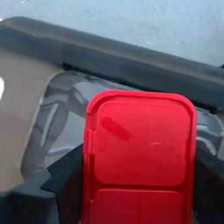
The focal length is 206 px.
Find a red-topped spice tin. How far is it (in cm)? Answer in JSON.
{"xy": [141, 149], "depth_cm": 8.3}
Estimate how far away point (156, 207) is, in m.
0.08
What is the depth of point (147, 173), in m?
0.08
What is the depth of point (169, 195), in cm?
8.3
